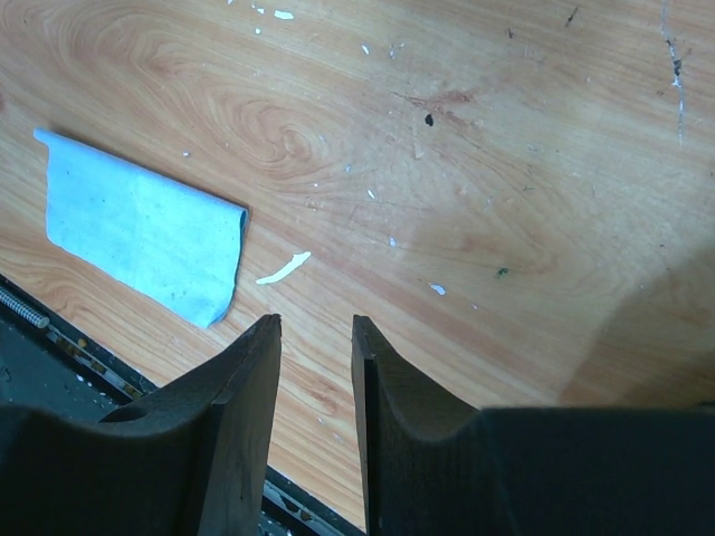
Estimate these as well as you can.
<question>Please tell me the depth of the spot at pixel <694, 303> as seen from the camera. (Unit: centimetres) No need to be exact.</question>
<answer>Roughly 16 cm from the viewpoint.</answer>
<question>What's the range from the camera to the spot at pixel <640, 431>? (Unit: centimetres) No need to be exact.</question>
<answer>Close to 3 cm.</answer>
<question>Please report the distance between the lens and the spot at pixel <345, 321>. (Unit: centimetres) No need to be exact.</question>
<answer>Depth: 22 cm.</answer>
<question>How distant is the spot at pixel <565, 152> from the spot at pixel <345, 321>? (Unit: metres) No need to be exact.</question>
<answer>roughly 0.11 m</answer>
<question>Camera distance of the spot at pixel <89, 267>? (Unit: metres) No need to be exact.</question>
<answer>It's about 0.27 m away.</answer>
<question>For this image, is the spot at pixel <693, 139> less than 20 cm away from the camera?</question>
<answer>Yep.</answer>
